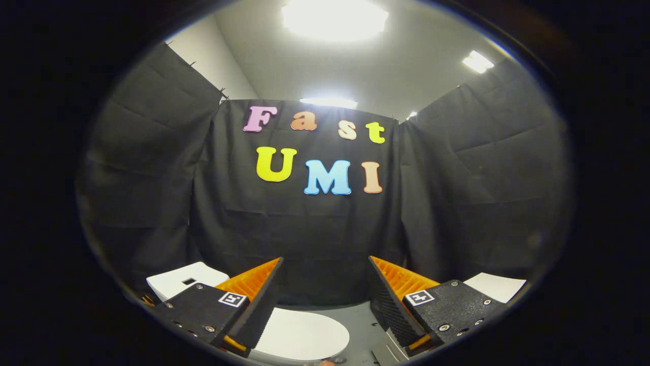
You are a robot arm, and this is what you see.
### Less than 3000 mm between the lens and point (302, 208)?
yes

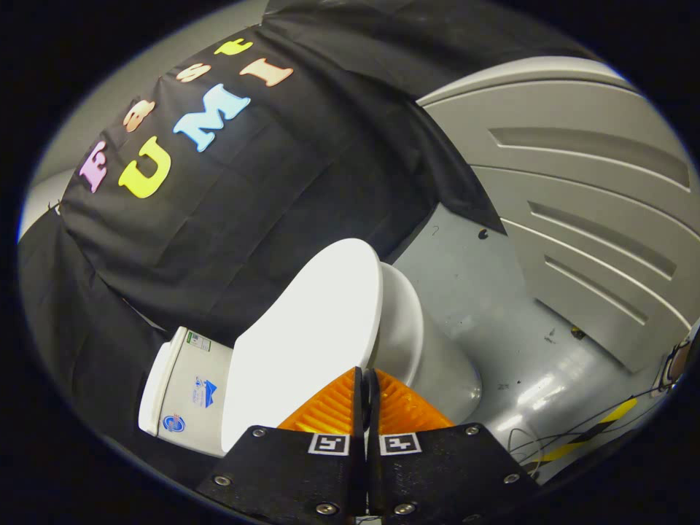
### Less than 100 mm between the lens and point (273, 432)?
yes

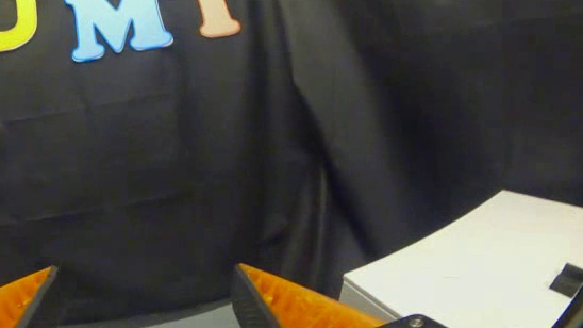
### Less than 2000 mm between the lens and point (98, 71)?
yes

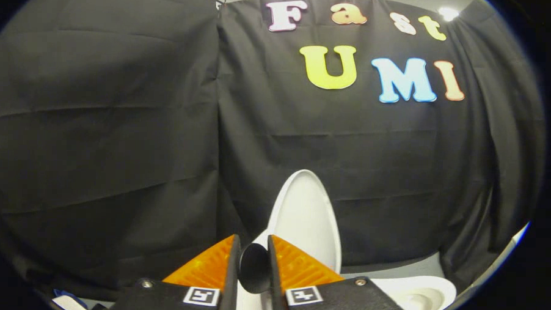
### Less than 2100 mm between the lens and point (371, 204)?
yes

